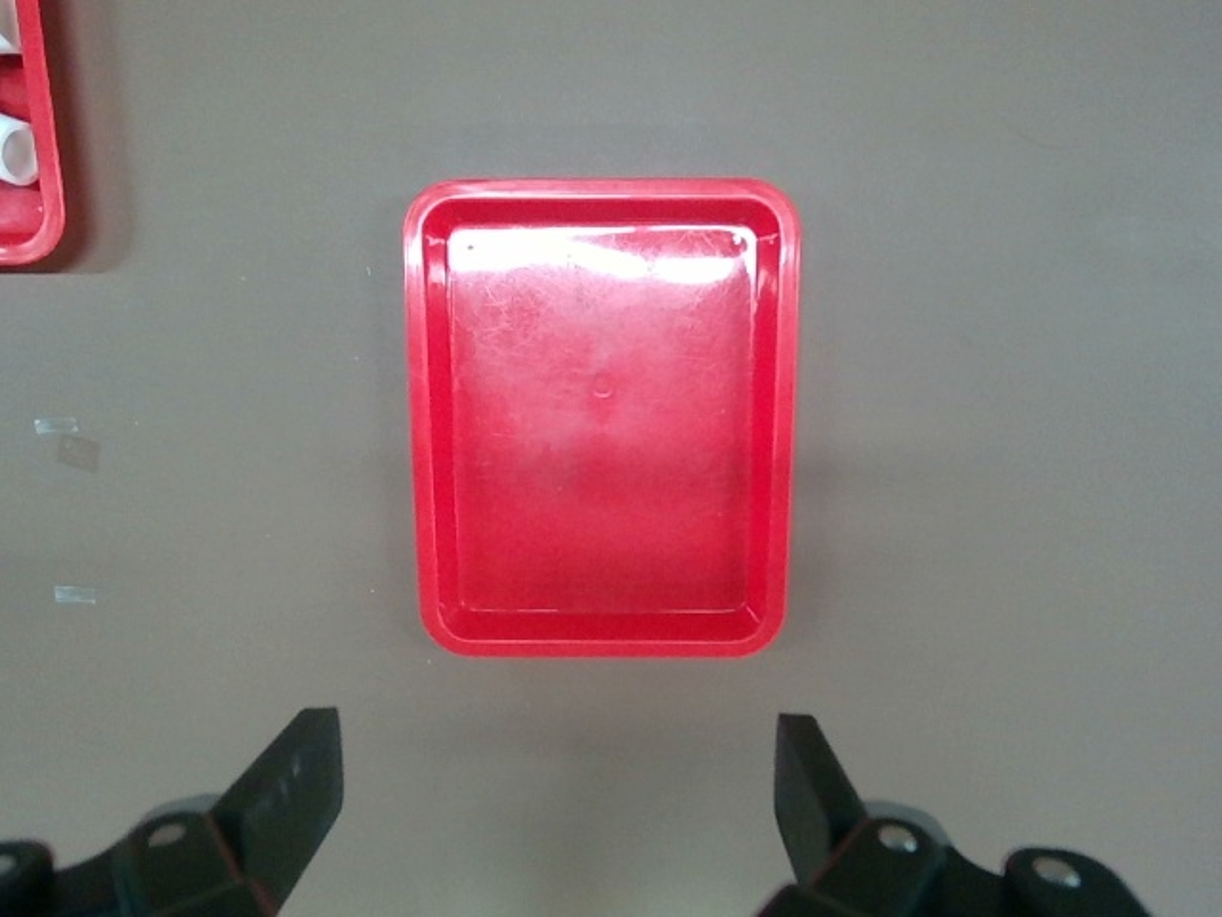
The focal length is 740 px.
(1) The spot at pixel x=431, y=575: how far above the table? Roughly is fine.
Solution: Its height is 1 inch.
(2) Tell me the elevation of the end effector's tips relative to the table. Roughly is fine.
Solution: I'd estimate 15 inches.
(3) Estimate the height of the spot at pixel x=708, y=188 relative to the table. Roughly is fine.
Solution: It's 1 inch up.
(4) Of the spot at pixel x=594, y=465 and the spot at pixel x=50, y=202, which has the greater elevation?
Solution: The spot at pixel x=50, y=202 is higher.
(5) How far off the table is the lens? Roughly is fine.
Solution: It's 21 inches up.
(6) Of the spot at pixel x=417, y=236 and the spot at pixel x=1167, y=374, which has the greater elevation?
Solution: It's the spot at pixel x=417, y=236.
